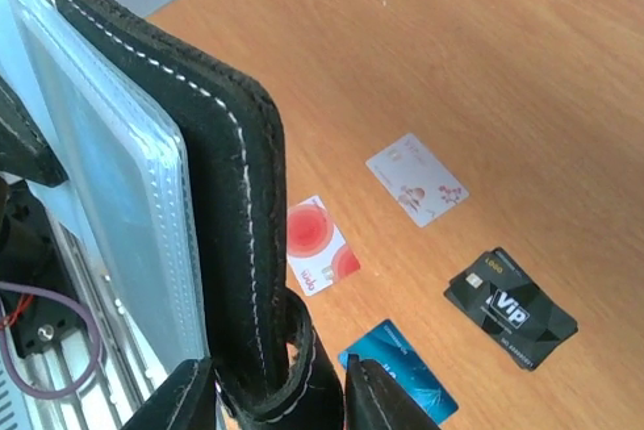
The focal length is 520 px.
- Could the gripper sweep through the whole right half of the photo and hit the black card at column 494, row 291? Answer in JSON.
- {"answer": "yes"}
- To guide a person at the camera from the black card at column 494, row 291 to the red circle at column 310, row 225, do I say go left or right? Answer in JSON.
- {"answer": "left"}
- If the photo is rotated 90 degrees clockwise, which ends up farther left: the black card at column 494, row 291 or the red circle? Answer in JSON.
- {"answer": "the black card"}
